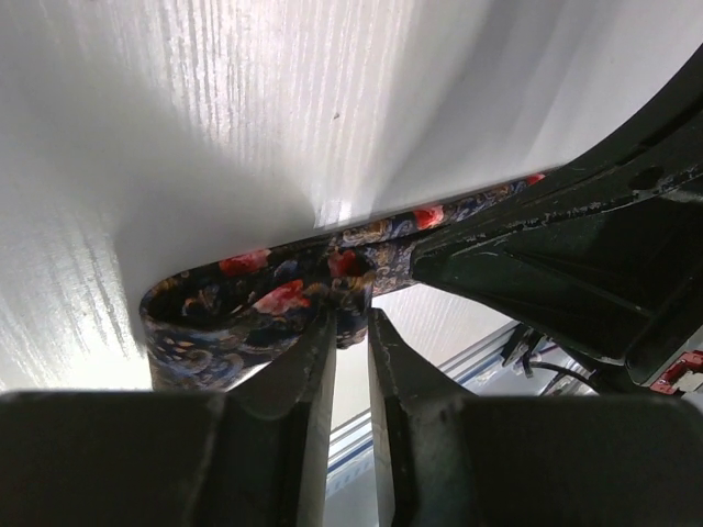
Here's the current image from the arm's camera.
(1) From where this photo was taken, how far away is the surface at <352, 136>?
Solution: 14.2 centimetres
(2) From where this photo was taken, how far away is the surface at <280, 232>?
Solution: 14.8 centimetres
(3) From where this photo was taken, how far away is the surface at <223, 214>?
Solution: 12.9 centimetres
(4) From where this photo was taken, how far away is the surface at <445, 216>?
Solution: 20.2 centimetres
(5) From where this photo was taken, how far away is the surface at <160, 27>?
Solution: 9.1 centimetres
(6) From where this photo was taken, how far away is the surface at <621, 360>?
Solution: 14.3 centimetres
